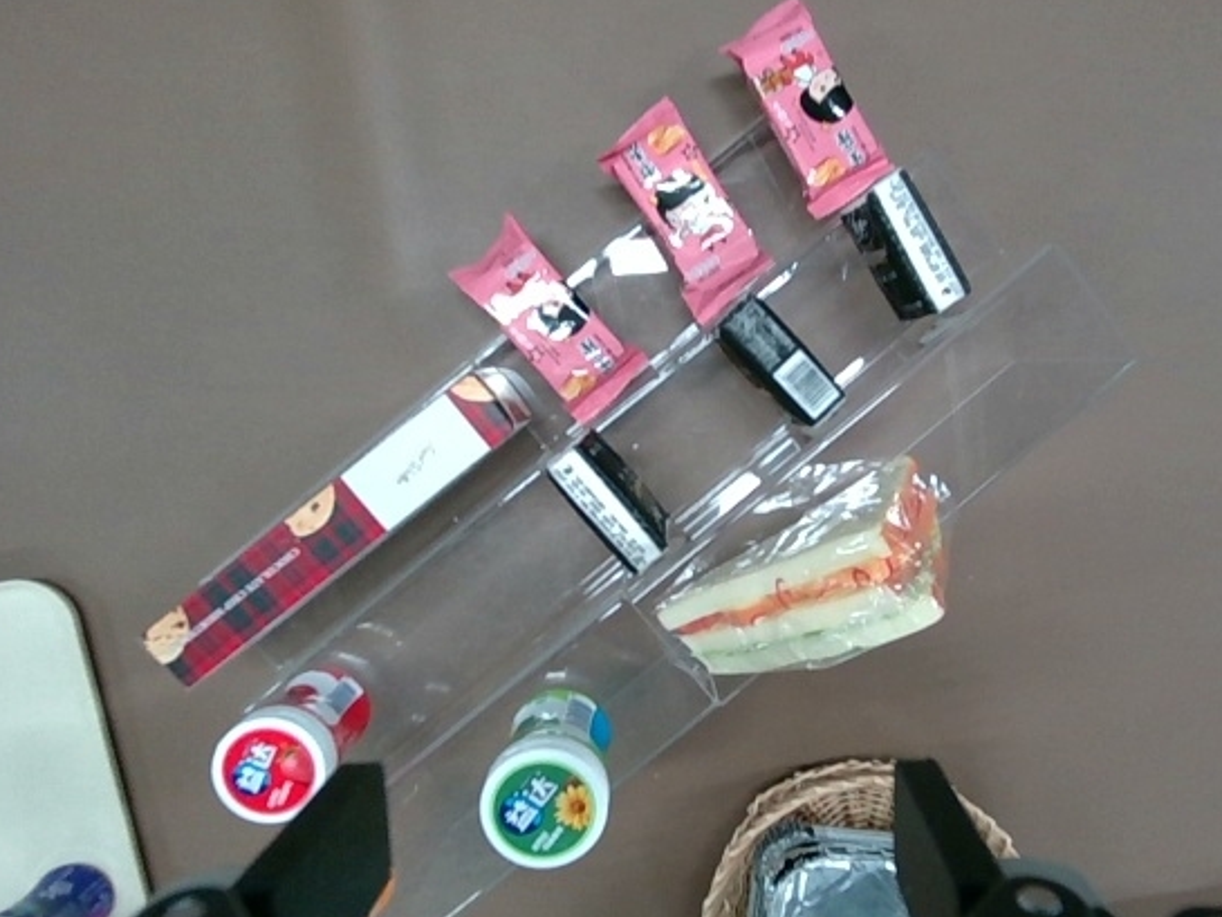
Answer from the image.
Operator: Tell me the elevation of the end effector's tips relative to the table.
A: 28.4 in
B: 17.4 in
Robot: B
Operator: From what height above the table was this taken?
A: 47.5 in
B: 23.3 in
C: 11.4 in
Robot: B
